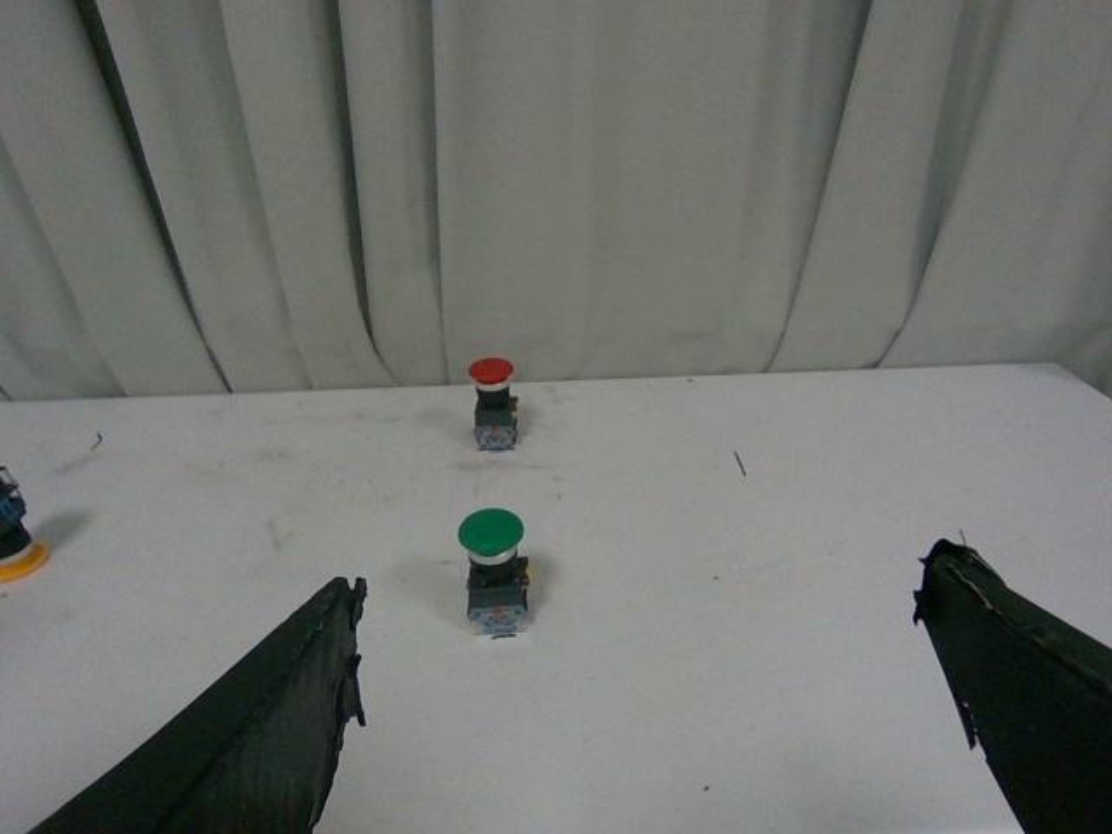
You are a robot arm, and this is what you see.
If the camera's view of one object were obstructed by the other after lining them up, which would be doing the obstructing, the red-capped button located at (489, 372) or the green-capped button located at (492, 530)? the green-capped button
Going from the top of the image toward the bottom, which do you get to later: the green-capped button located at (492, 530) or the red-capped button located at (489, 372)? the green-capped button
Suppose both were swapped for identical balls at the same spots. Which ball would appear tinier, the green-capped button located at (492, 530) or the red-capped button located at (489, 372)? the red-capped button
